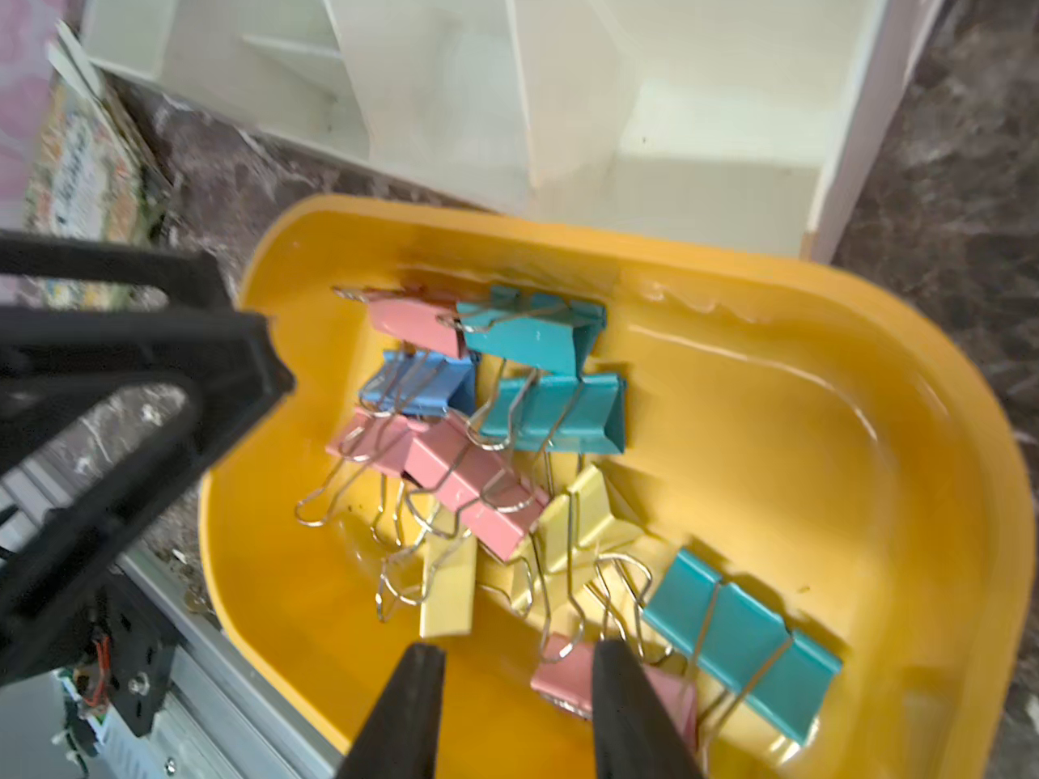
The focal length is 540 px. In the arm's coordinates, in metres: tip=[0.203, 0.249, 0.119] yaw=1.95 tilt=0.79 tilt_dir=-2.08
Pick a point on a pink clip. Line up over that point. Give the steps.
Pink clip: at (441, 442)
Spot straight below the gripper: (672, 567)
Error right in the picture ≈ -0.078 m
Error up in the picture ≈ 0.037 m
Picture right, in the arm's axes = (cos(yaw), sin(yaw)) = (cos(1.95), sin(1.95)) = (-0.370, 0.929)
Picture up, in the arm's axes = (-sin(yaw), cos(yaw)) = (-0.929, -0.370)
Move = error right · picture right + error up · picture up = -0.078 · (-0.370, 0.929) + 0.037 · (-0.929, -0.370) = (-0.006, -0.086) m
Goal = tip + move = (0.203, 0.249) + (-0.006, -0.086) = (0.197, 0.163) m
Length of the move = √((-0.006)² + (-0.086)²) = 0.086 m
Already lined up (within 0.02 m)? 0.086 ≥ 0.02, so no
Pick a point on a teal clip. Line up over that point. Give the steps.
Teal clip: at (538, 331)
Spot straight below the gripper: (672, 567)
Error right in the picture ≈ -0.039 m
Error up in the picture ≈ 0.074 m
Picture right, in the arm's axes = (cos(yaw), sin(yaw)) = (cos(1.95), sin(1.95)) = (-0.370, 0.929)
Picture up, in the arm's axes = (-sin(yaw), cos(yaw)) = (-0.929, -0.370)
Move = error right · picture right + error up · picture up = -0.039 · (-0.370, 0.929) + 0.074 · (-0.929, -0.370) = (-0.054, -0.064) m
Goal = tip + move = (0.203, 0.249) + (-0.054, -0.064) = (0.149, 0.185) m
Length of the move = √((-0.054)² + (-0.064)²) = 0.084 m
Already lined up (within 0.02 m)? 0.084 ≥ 0.02, so no
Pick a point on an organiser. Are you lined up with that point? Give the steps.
Organiser: at (613, 54)
Spot straight below the gripper: (672, 567)
Error right in the picture ≈ -0.008 m
Error up in the picture ≈ 0.155 m
Picture right, in the arm's axes = (cos(yaw), sin(yaw)) = (cos(1.95), sin(1.95)) = (-0.370, 0.929)
Picture up, in the arm's axes = (-sin(yaw), cos(yaw)) = (-0.929, -0.370)
Move = error right · picture right + error up · picture up = -0.008 · (-0.370, 0.929) + 0.155 · (-0.929, -0.370) = (-0.141, -0.065) m
Goal = tip + move = (0.203, 0.249) + (-0.141, -0.065) = (0.062, 0.184) m
Length of the move = √((-0.141)² + (-0.065)²) = 0.155 m
Lined up (within 0.02 m)? 0.155 ≥ 0.02, so no
